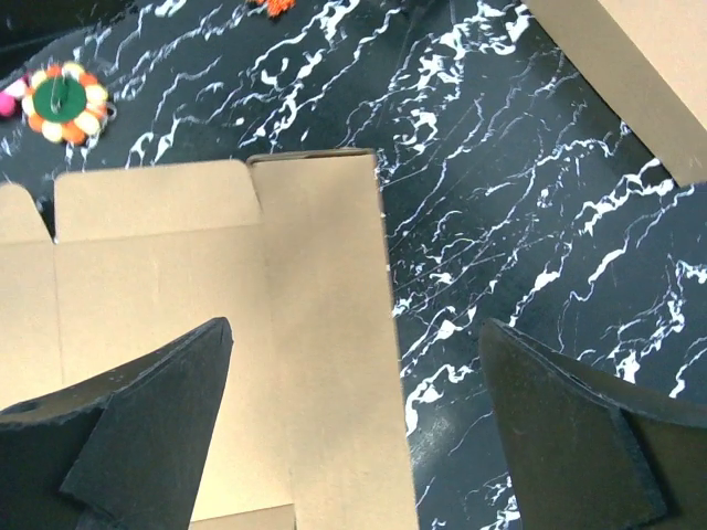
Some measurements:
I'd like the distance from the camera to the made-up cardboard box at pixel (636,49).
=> 37.1 cm from the camera.
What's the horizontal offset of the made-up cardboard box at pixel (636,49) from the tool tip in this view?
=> 24.5 cm to the right, approximately.
